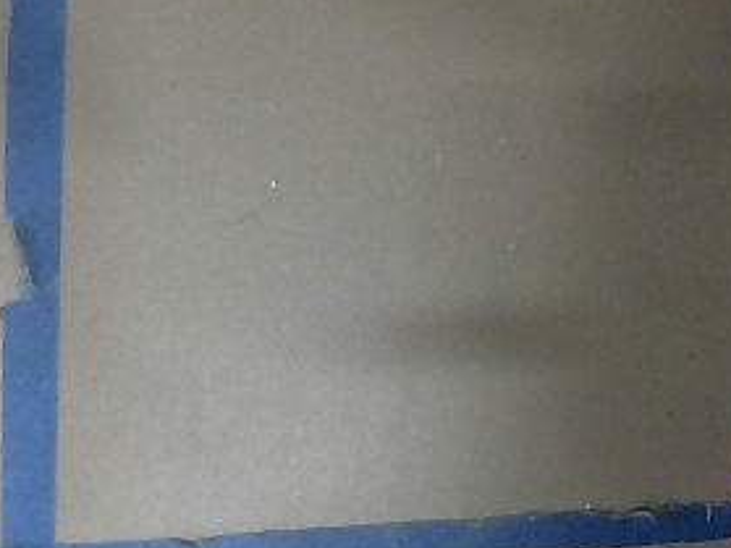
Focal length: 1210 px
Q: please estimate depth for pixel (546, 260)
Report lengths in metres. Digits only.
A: 0.261
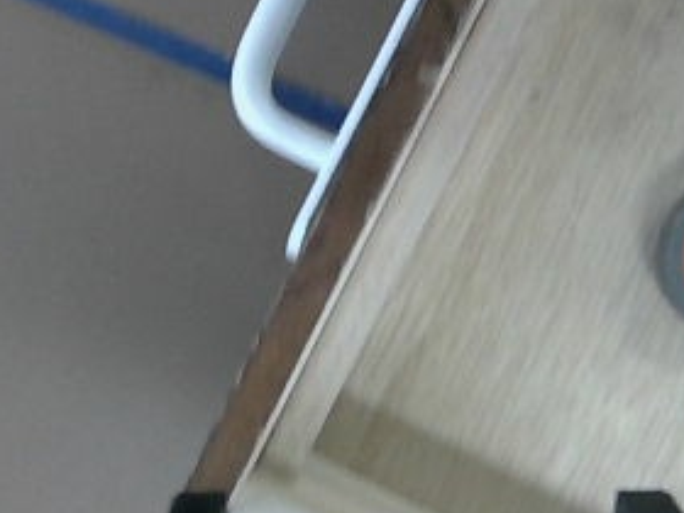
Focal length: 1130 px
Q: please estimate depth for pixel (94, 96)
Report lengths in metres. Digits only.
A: 0.399
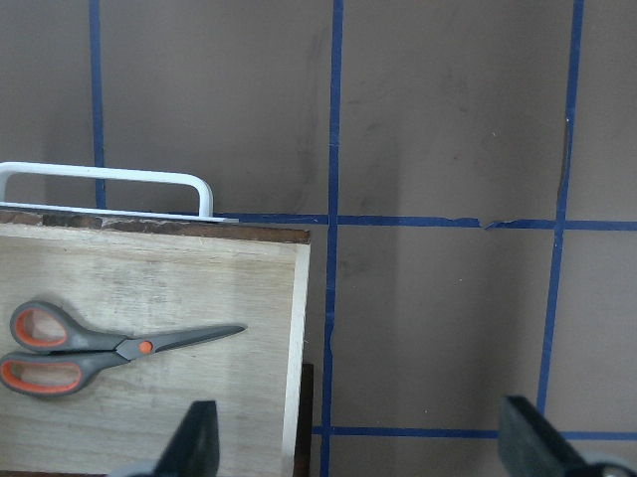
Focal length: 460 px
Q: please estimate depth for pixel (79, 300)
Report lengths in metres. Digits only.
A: 0.370
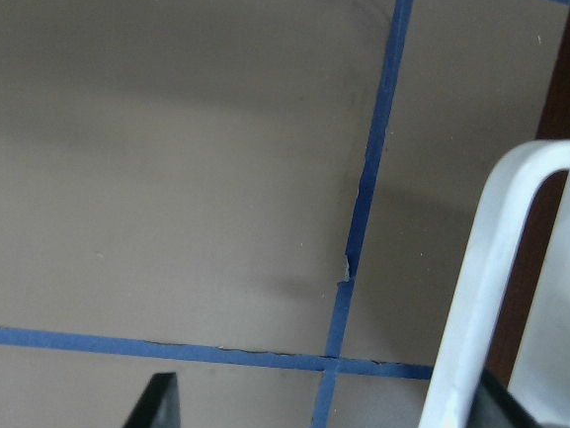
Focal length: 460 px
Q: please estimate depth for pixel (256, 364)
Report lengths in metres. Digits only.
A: 0.279
